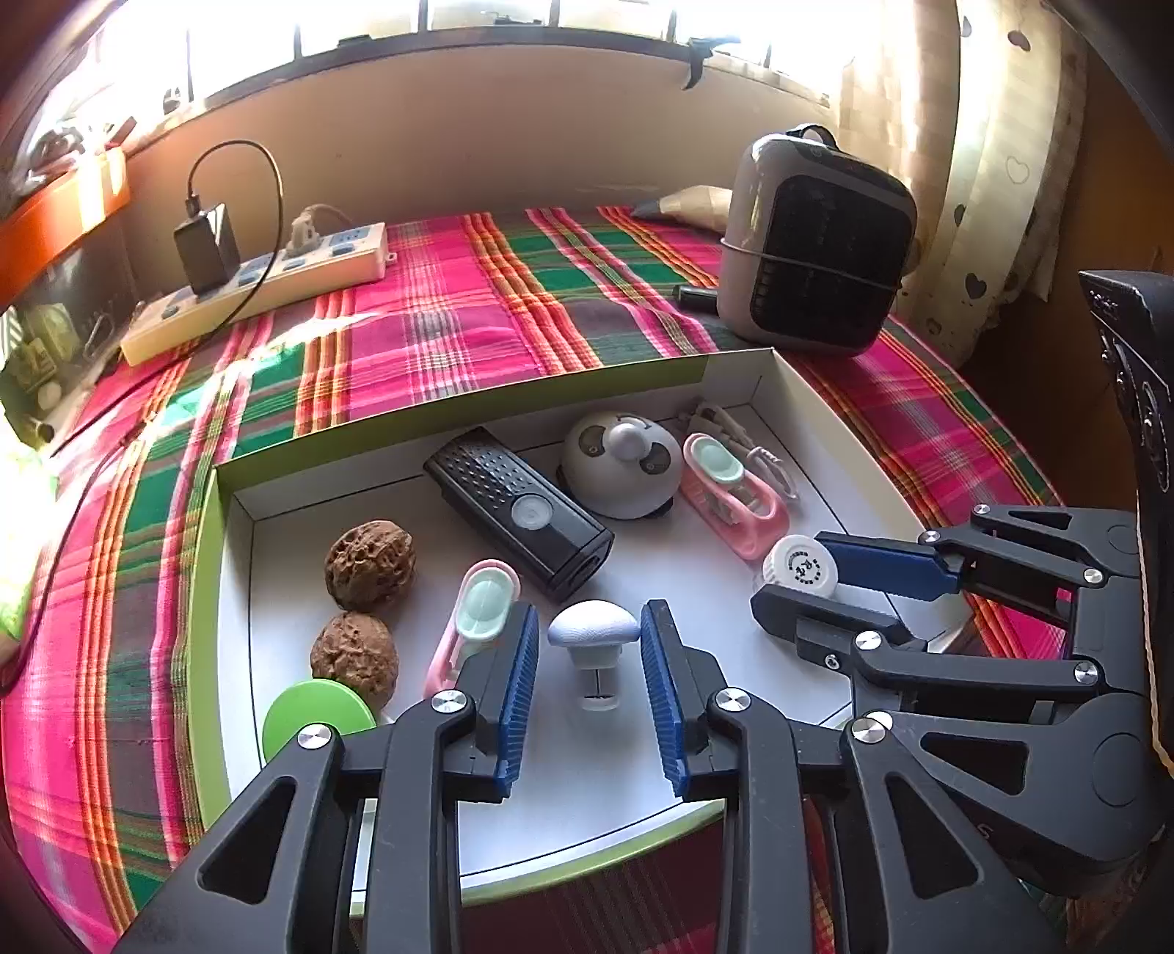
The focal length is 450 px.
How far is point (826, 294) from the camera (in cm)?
21.5
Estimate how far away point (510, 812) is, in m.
0.103
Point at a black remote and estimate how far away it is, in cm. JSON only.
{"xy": [552, 538], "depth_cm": 13.3}
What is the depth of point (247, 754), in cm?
9.2
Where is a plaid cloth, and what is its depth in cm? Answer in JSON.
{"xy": [483, 299], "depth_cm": 26.5}
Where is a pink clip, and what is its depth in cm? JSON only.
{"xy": [731, 498], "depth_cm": 15.2}
